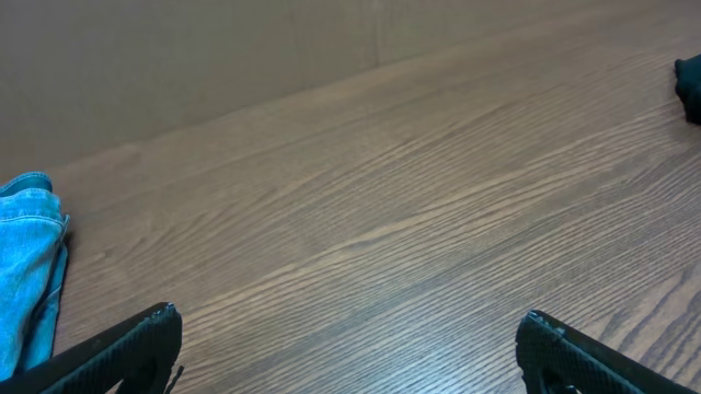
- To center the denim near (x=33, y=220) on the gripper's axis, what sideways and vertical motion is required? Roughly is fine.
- 294 mm left and 90 mm down
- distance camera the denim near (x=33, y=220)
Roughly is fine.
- 326 mm
